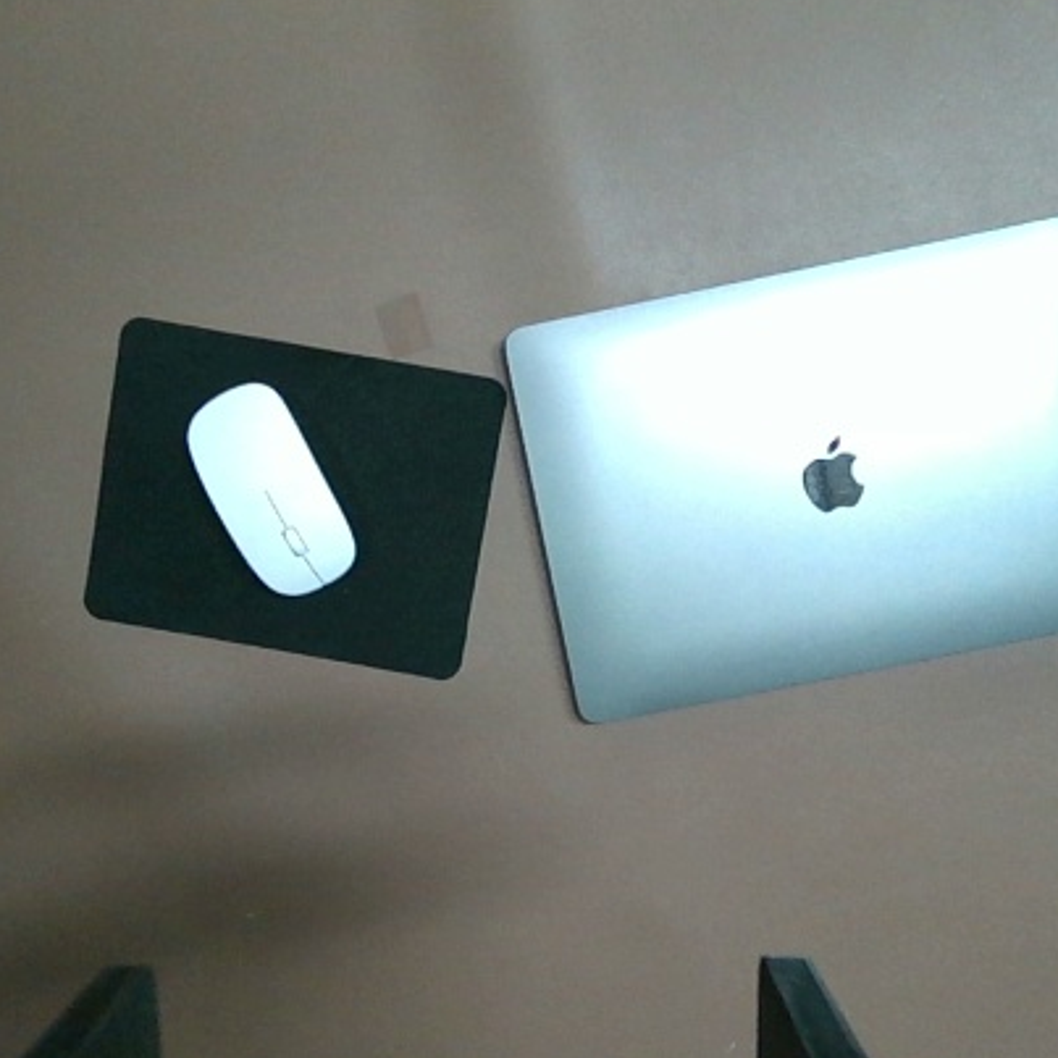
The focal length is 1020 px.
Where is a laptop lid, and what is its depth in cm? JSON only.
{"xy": [825, 471], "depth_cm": 52.6}
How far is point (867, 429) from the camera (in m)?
0.523
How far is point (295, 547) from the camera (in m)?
0.522
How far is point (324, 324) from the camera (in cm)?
53.0
